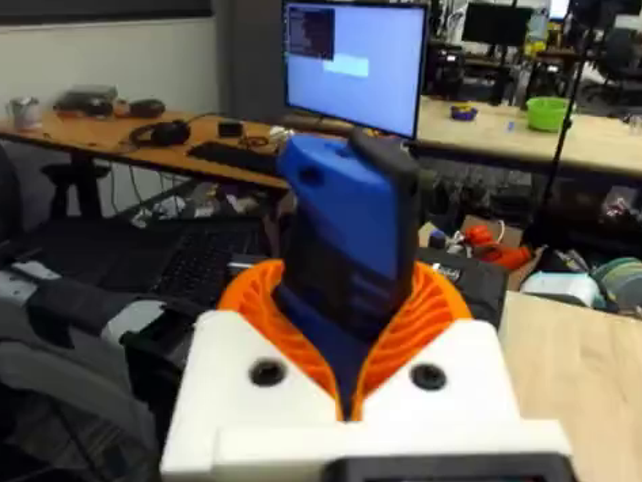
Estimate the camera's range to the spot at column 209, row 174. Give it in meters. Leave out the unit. 1.561
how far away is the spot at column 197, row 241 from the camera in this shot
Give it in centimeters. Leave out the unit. 95.4
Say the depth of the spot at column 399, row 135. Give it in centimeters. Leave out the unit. 145.8
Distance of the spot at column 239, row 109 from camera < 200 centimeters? No.
